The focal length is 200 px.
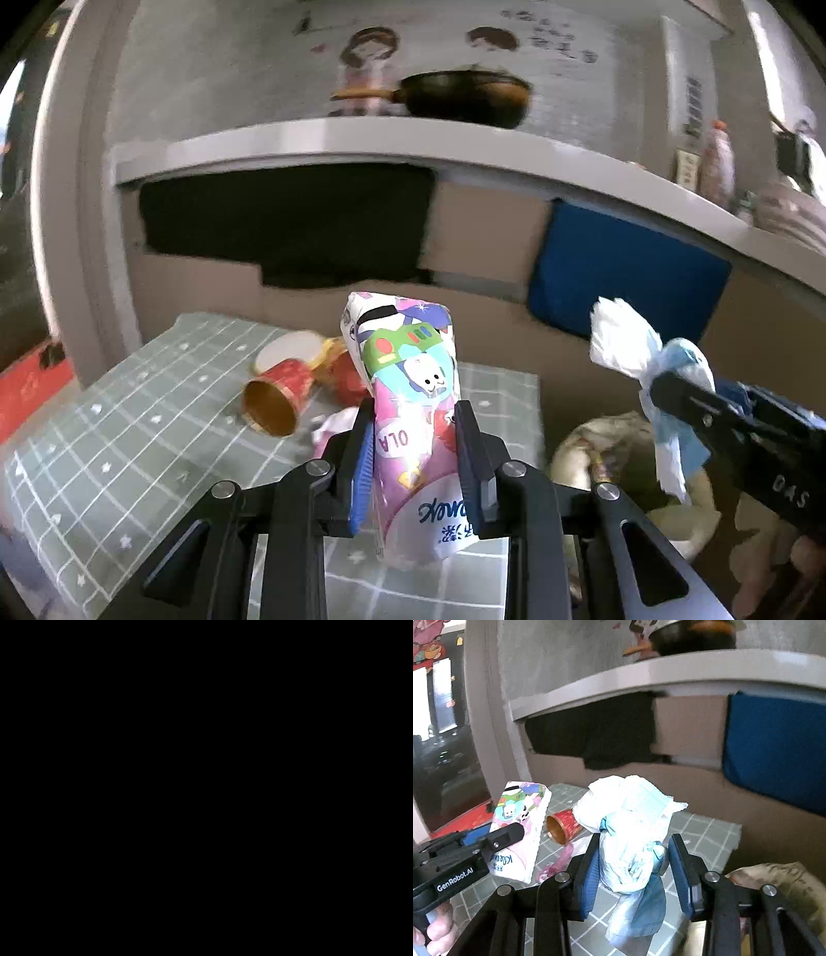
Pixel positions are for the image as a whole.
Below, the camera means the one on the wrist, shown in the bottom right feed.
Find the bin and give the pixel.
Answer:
[800, 895]

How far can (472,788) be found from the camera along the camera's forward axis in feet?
3.790

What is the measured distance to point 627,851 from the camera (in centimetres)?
10.6

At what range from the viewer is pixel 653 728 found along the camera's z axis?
0.420m

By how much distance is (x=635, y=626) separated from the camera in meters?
0.829

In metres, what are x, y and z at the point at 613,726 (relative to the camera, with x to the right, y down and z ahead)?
(-0.017, -0.153, 0.481)

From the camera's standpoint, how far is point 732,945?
0.037 m

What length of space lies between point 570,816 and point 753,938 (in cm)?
39.8

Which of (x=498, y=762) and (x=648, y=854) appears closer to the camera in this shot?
(x=648, y=854)

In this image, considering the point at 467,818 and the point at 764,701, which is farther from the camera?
the point at 467,818

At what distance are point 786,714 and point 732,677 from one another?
113 mm

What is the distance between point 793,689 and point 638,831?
0.352 meters

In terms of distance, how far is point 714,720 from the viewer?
0.328 m

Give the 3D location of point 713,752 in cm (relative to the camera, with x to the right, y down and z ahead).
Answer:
(18.4, -7.0, 35.7)

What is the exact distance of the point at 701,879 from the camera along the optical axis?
0.234 ft

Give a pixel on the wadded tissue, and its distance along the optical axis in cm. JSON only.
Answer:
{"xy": [630, 826], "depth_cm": 11.7}

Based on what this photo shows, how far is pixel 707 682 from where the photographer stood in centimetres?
31.1

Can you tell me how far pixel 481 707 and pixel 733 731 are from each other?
3.318 feet

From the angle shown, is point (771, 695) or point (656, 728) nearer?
point (771, 695)
